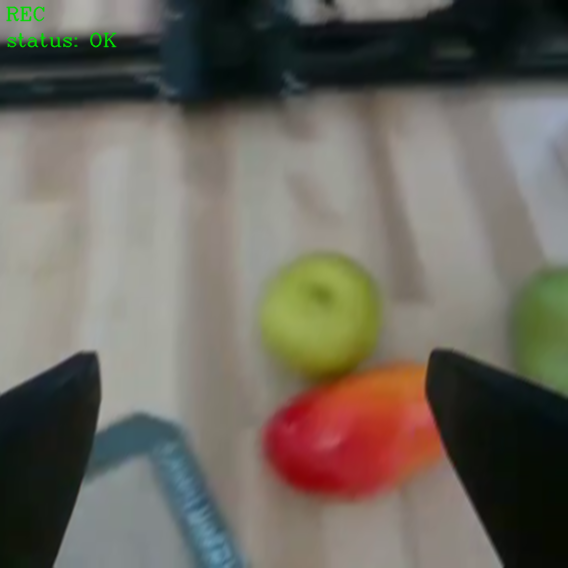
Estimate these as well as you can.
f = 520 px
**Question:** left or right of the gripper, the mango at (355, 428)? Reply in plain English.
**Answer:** Pretty sure it's right.

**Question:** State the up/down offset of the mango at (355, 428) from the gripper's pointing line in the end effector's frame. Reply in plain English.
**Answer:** You need 10.2 cm down.

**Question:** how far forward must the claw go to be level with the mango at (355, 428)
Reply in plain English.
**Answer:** Around 12.5 cm forward.

